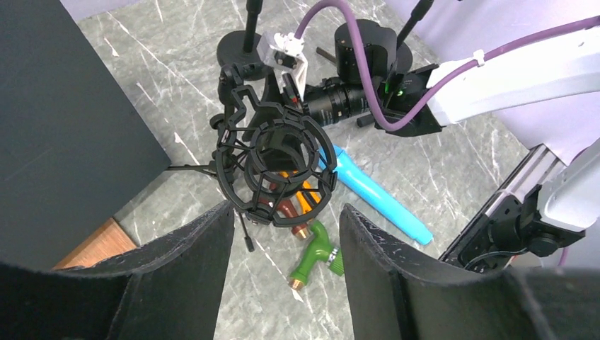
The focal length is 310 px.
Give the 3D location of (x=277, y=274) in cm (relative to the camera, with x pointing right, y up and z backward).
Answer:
(-3.2, -14.9, -44.4)

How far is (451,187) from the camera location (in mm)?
582

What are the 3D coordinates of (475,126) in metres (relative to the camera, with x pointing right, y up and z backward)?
(0.385, 0.099, -0.660)

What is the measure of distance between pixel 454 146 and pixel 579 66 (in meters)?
0.38

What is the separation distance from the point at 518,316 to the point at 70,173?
0.40 m

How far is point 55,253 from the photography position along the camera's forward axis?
35.0cm

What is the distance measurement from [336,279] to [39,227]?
14.88 inches

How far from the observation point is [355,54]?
12.77 inches

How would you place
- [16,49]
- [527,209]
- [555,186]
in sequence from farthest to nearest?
[527,209], [555,186], [16,49]

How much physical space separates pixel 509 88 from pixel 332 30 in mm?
450

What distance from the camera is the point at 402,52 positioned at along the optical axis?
2.197 feet

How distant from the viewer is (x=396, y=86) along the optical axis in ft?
1.28

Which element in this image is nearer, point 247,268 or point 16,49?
point 16,49

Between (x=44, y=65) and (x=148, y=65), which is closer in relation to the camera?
(x=44, y=65)

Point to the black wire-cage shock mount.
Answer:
[276,159]

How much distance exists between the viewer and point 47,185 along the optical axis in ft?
1.04

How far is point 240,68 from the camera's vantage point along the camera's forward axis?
0.831ft

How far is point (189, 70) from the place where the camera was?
1.765ft
